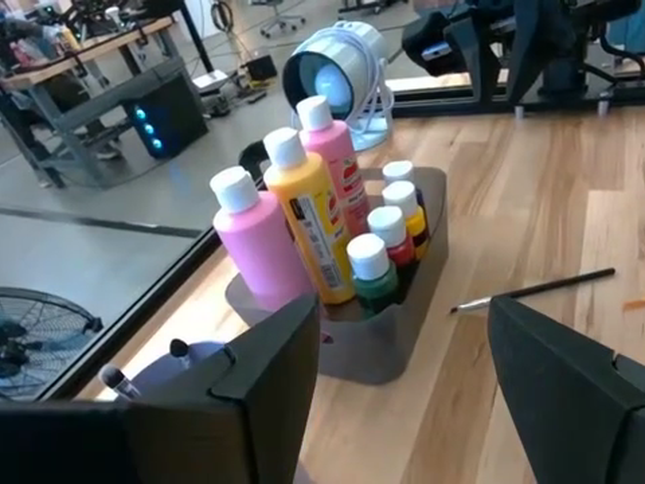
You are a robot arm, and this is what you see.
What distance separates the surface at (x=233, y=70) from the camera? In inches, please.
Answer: 168.5 in
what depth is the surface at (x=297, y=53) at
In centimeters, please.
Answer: 58.8 cm
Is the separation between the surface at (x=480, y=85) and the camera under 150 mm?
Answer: no
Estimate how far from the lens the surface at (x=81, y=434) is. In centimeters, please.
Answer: 3.6 cm
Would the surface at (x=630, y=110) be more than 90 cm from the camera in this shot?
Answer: no
